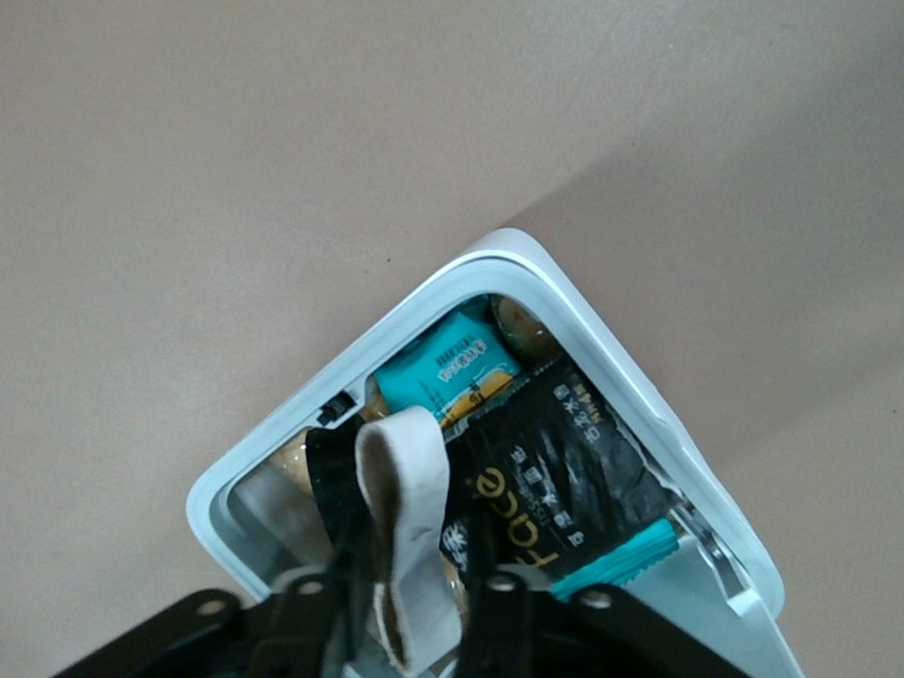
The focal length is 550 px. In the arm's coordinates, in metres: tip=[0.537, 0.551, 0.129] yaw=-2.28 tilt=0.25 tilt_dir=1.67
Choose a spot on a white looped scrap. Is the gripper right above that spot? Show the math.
White looped scrap: pixel (411, 516)
Where the gripper would land: (419, 540)
Gap right in the picture ≈ 0.001 m
Gap up in the picture ≈ 0.016 m
Picture right, in the arm's axes = (cos(yaw), sin(yaw)) = (cos(-2.28), sin(-2.28)) = (-0.651, -0.759)
Picture up, in the arm's axes = (-sin(yaw), cos(yaw)) = (0.759, -0.651)
Move = gap right · picture right + gap up · picture up = 0.001 · (-0.651, -0.759) + 0.016 · (0.759, -0.651) = (0.011, -0.011) m
New position = tip + move = (0.537, 0.551) + (0.011, -0.011) = (0.548, 0.540) m
Distance to move = √(0.011² + (-0.011)²) = 0.016 m
Lined up (within 0.02 m)? 0.016 < 0.02, so yes
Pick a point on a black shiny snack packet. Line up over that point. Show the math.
Black shiny snack packet: pixel (565, 488)
Where the gripper would land: (419, 540)
Gap right in the picture ≈ 0.042 m
Gap up in the picture ≈ 0.014 m
Picture right, in the arm's axes = (cos(yaw), sin(yaw)) = (cos(-2.28), sin(-2.28)) = (-0.651, -0.759)
Picture up, in the arm's axes = (-sin(yaw), cos(yaw)) = (0.759, -0.651)
Move = gap right · picture right + gap up · picture up = 0.042 · (-0.651, -0.759) + 0.014 · (0.759, -0.651) = (-0.017, -0.041) m
New position = tip + move = (0.537, 0.551) + (-0.017, -0.041) = (0.520, 0.510) m
Distance to move = √((-0.017)² + (-0.041)²) = 0.044 m
Lined up before the move (within 0.02 m)? 0.044 ≥ 0.02, so no
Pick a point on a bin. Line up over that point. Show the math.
Bin: pixel (495, 257)
Where the gripper would land: (419, 540)
Gap right in the picture ≈ 0.021 m
Gap up in the picture ≈ 0.084 m
Picture right, in the arm's axes = (cos(yaw), sin(yaw)) = (cos(-2.28), sin(-2.28)) = (-0.651, -0.759)
Picture up, in the arm's axes = (-sin(yaw), cos(yaw)) = (0.759, -0.651)
Move = gap right · picture right + gap up · picture up = 0.021 · (-0.651, -0.759) + 0.084 · (0.759, -0.651) = (0.050, -0.071) m
New position = tip + move = (0.537, 0.551) + (0.050, -0.071) = (0.587, 0.480) m
Distance to move = √(0.050² + (-0.071)²) = 0.087 m
Lined up before the move (within 0.02 m)? 0.087 ≥ 0.02, so no
